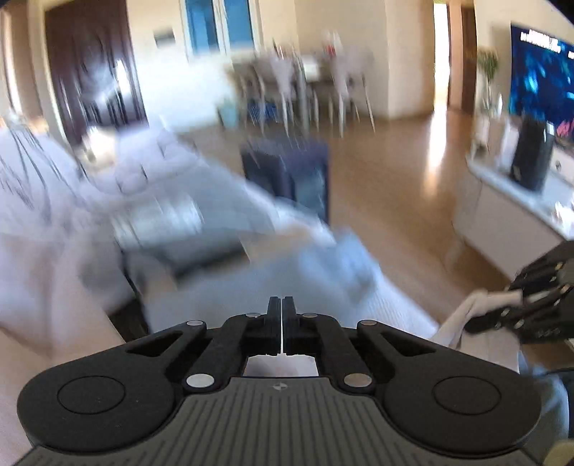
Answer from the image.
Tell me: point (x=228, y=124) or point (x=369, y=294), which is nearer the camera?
Point (x=369, y=294).
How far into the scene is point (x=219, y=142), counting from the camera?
Approx. 252.9 centimetres.
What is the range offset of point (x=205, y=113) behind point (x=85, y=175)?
Approx. 206.3 centimetres.
